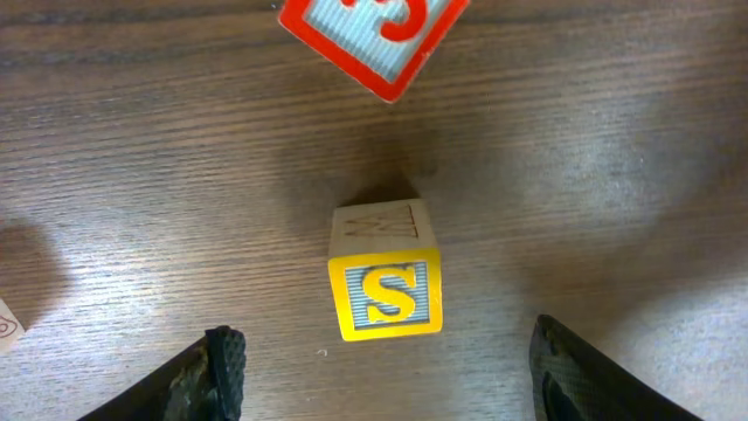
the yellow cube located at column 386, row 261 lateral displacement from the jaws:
Right: 4 mm
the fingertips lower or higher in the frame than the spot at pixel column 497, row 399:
Higher
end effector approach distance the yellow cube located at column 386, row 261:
14 mm
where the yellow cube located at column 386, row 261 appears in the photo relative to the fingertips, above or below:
Above
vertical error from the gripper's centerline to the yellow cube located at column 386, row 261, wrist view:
Up: 16 mm
